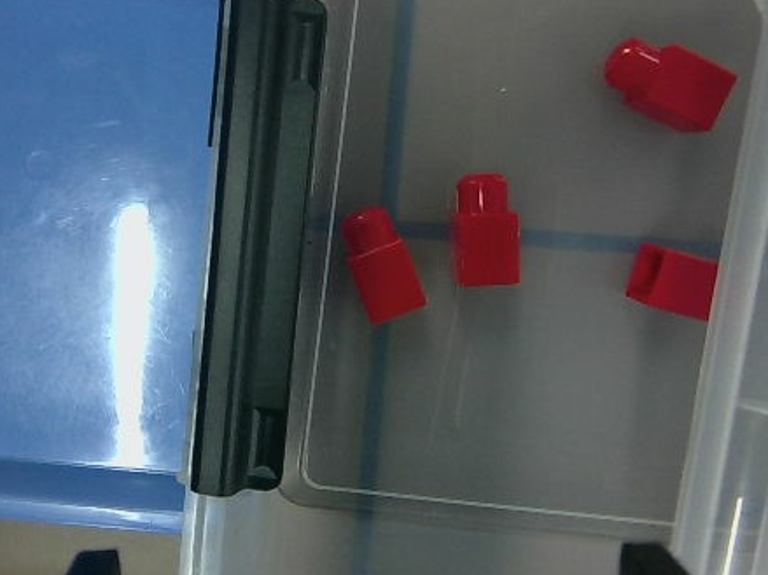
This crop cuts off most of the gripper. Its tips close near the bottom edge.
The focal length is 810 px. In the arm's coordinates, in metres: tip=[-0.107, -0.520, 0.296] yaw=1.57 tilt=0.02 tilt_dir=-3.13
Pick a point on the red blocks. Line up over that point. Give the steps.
Red blocks: at (382, 266)
Going straight down, the gripper lands at: (328, 324)
Gap right in the image ~ 0.027 m
Gap up in the image ~ 0.035 m
Image right, in the arm's axes = (cos(yaw), sin(yaw)) = (cos(1.57), sin(1.57)) = (0.001, 1.000)
Image up, in the arm's axes = (-sin(yaw), cos(yaw)) = (-1.000, 0.001)
Move = gap right * image right + gap up * image up = 0.027 * (0.001, 1.000) + 0.035 * (-1.000, 0.001) = (-0.035, 0.027) m
Target = tip + move = (-0.107, -0.520) + (-0.035, 0.027) = (-0.142, -0.493) m
Length of the move = sqrt((-0.035)**2 + 0.027**2) = 0.044 m
Lined up before the move (within 0.02 m)? 0.044 >= 0.02, so no
